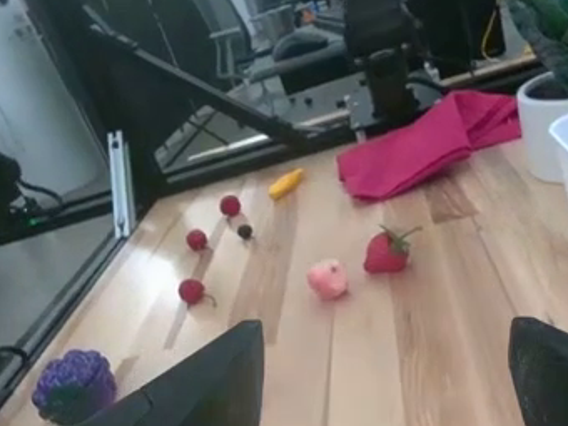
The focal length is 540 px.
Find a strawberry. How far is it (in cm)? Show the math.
Pixel: (388, 244)
Edges: (367, 249), (408, 251)
Span in the image = sqrt((408 - 367)^2 + (251 - 249)^2) = 41 px
True span: about 3.2 cm
Distance from the camera = focal length * true span / span in the image = 540 * 3.2 / 41 = 42.1 cm
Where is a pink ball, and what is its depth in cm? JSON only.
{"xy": [328, 281], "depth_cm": 40.8}
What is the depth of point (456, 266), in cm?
40.5
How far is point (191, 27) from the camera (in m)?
4.663
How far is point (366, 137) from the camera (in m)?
0.714
